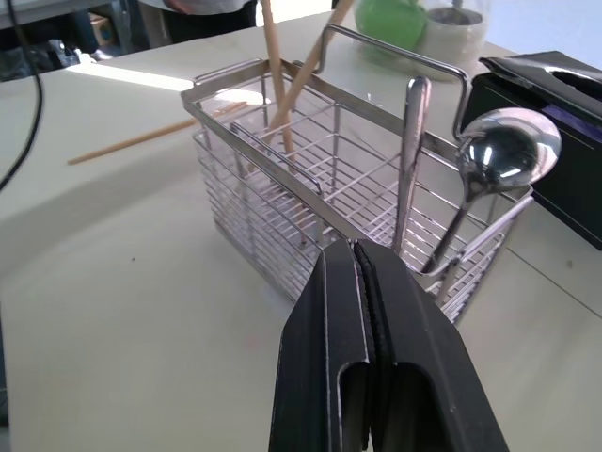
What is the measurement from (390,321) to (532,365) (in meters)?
0.27

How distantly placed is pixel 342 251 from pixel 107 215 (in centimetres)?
34.3

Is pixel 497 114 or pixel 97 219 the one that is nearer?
pixel 497 114

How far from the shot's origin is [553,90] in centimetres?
34.4

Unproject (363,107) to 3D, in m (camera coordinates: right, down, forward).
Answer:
(0.042, -0.075, 0.234)

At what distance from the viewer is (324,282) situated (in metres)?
0.07

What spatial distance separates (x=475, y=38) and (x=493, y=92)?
0.24m

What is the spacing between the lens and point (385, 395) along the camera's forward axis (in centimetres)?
6.0

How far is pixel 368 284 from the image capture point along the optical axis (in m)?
0.07

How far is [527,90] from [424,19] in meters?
0.24

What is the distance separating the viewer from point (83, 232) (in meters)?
0.35

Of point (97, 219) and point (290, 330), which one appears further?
point (97, 219)

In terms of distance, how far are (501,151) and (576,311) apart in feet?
0.61

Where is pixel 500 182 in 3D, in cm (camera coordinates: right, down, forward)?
(10.5, -2.3, 19.1)

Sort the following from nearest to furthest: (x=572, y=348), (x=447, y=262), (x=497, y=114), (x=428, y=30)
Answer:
(x=447, y=262) < (x=497, y=114) < (x=572, y=348) < (x=428, y=30)

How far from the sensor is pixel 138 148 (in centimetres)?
44.0

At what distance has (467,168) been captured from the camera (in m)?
0.20

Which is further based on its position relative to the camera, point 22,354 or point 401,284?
point 22,354

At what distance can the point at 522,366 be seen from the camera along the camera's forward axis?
26.3 cm

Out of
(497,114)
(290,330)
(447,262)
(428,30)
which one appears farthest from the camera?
(428,30)

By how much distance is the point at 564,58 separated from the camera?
0.42 metres

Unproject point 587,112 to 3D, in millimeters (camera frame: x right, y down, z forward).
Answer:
(251, -98, 320)
